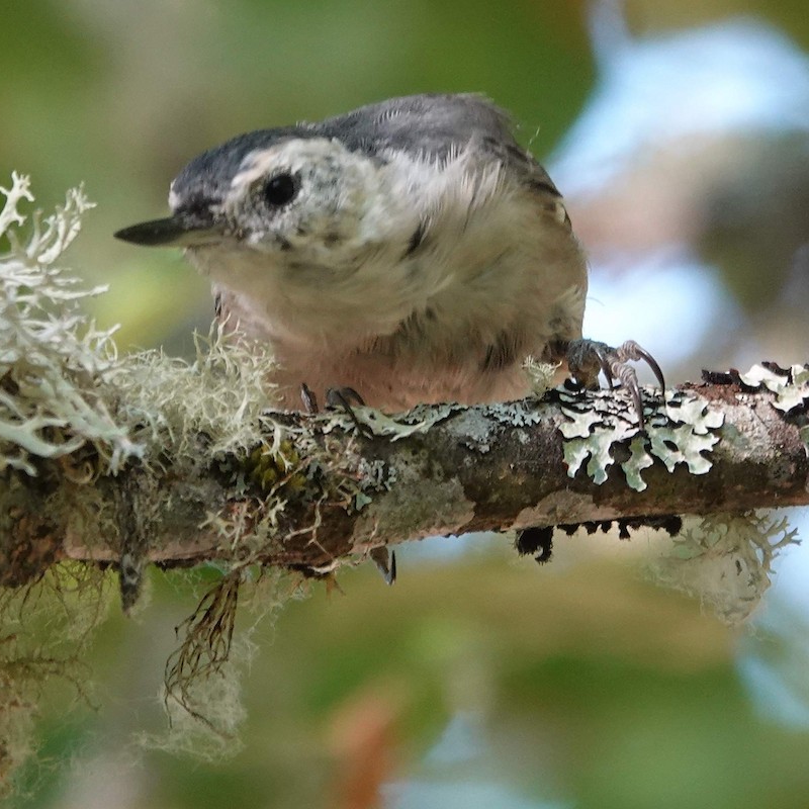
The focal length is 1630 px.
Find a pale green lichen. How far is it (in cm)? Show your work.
Pixel: (627, 437)
Edge pixels: (560, 433), (719, 437)
Apparent size = sqrt((719 - 560)^2 + (437 - 433)^2) = 159 px
Actual size ≈ 2.1 cm
Distance from the camera = focal length * actual size / apparent size = 1630 * 2.1 / 159 = 21.5 cm
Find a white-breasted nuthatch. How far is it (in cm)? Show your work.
Pixel: (391, 251)
Edge pixels: (170, 196), (653, 364)
Apparent size = sqrt((653 - 170)^2 + (364 - 196)^2) = 511 px
Actual size ≈ 7.9 cm
Distance from the camera = focal length * actual size / apparent size = 1630 * 7.9 / 511 = 25.2 cm
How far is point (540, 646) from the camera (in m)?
0.329
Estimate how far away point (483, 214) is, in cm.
25.3
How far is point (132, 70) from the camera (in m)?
0.354
